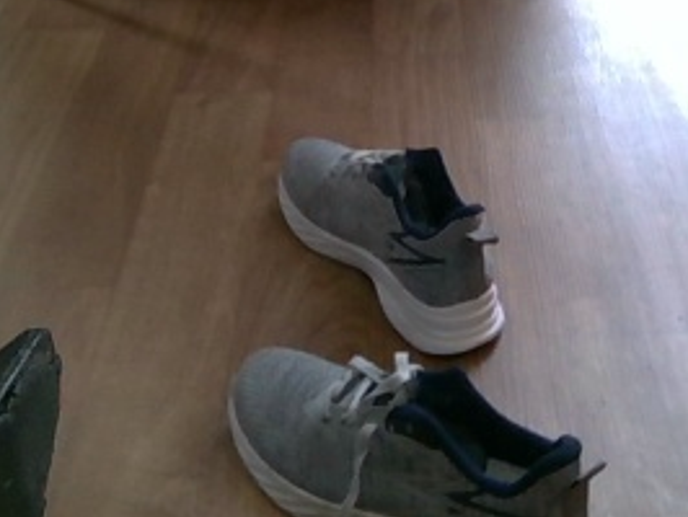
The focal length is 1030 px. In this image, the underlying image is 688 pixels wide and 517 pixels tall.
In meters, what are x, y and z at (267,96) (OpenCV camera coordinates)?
(-0.081, -0.175, 1.102)

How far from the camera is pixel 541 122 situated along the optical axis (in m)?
1.044

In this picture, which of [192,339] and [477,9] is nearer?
[192,339]

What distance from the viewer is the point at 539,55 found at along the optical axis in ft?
3.807

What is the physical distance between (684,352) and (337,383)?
0.283 metres

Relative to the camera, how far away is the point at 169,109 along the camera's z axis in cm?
108.4

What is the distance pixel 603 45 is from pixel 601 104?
0.139 meters

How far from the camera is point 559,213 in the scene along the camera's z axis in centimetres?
92.6

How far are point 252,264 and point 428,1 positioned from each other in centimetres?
54.5

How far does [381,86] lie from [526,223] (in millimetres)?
280

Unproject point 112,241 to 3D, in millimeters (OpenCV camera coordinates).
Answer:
(-201, -17, 917)

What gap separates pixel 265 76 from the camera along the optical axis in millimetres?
1139

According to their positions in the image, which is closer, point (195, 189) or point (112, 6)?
point (195, 189)

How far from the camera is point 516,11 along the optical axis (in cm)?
124.6

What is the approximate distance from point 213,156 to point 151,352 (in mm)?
264

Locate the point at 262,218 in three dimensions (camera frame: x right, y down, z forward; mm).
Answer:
(-72, -38, 934)

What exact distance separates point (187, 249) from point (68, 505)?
262mm

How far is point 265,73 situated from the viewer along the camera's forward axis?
1.144 m

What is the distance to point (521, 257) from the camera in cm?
88.1

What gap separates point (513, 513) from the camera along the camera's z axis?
593mm
